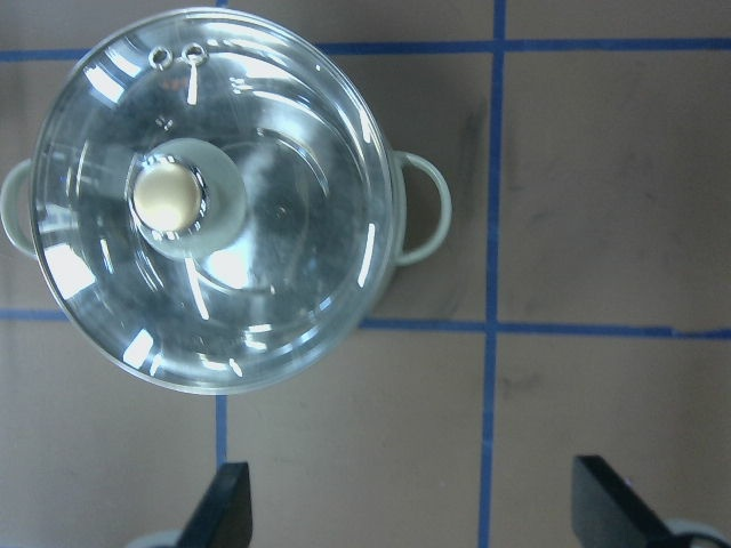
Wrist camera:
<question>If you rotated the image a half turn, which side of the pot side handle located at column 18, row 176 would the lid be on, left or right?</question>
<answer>Left</answer>
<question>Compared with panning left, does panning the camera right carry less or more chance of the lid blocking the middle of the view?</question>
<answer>Less</answer>
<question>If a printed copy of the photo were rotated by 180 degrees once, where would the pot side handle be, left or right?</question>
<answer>Right</answer>
